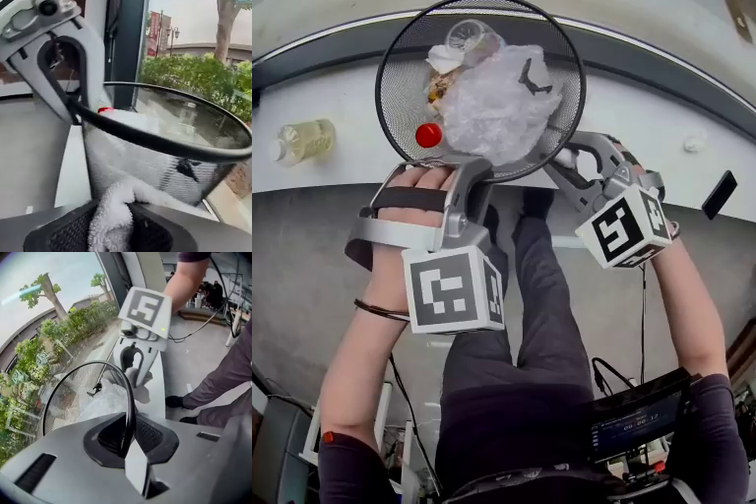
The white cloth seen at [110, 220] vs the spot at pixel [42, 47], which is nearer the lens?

white cloth seen at [110, 220]

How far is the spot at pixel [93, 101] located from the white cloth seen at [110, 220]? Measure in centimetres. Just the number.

11.4

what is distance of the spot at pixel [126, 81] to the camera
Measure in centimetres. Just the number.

67.6

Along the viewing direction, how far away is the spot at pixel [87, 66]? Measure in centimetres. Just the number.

12.4

